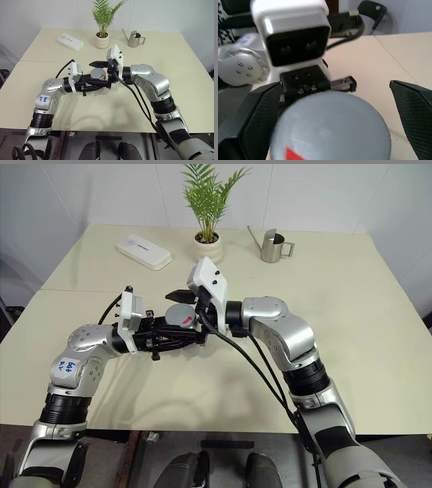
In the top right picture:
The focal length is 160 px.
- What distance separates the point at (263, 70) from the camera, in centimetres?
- Maybe 20.7 cm.
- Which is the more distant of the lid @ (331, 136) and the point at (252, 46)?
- The point at (252, 46) is the more distant one.
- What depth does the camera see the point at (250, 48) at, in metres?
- The point at (250, 48) sits about 0.194 m away.
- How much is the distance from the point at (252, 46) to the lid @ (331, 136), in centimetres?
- Close to 17.4 cm.
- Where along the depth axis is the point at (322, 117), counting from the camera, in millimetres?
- Around 71 mm.
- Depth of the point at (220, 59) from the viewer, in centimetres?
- The depth is 19.4 cm.
